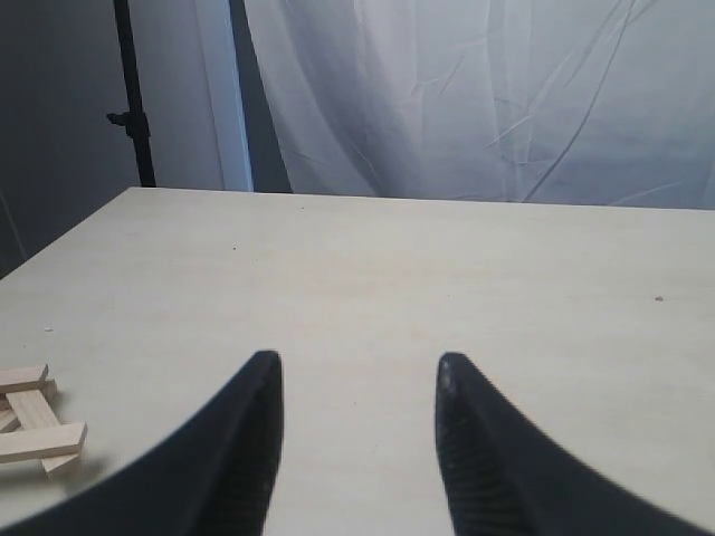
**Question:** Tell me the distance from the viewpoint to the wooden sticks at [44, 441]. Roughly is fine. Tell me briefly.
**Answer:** Roughly 31 cm from the viewpoint.

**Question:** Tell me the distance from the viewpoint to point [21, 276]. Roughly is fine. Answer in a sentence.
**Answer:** It's 54 cm away.

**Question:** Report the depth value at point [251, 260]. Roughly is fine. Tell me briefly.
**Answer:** Estimated at 55 cm.

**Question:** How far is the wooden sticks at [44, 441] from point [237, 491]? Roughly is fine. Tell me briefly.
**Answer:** approx 29 cm

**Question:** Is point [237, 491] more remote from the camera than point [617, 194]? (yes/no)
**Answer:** No

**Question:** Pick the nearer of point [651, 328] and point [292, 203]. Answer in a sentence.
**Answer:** Point [651, 328] is closer to the camera.

